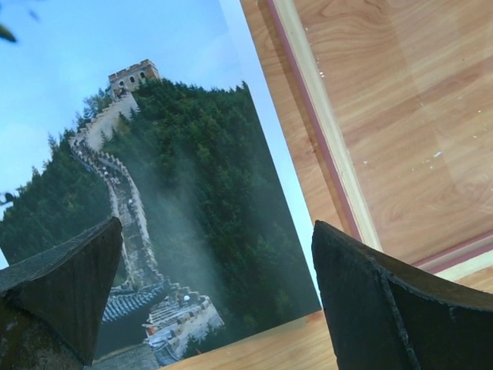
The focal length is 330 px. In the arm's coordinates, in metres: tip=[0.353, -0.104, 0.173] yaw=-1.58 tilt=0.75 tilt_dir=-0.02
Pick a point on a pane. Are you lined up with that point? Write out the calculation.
Pane: pixel (429, 63)
Spot straight below the gripper: (214, 183)
Error right in the image ≈ 0.193 m
Error up in the image ≈ 0.111 m
Image right, in the arm's axes = (cos(yaw), sin(yaw)) = (cos(-1.58), sin(-1.58)) = (-0.009, -1.000)
Image up, in the arm's axes = (-sin(yaw), cos(yaw)) = (1.000, -0.009)
Move = error right × image right + error up × image up = 0.193 × (-0.009, -1.000) + 0.111 × (1.000, -0.009) = (0.109, -0.194) m
Goal = tip + move = (0.353, -0.104) + (0.109, -0.194) = (0.462, -0.298) m
Length of the move = √(0.109² + (-0.194)²) = 0.223 m
Lined up (within 0.02 m)? 0.223 ≥ 0.02, so no
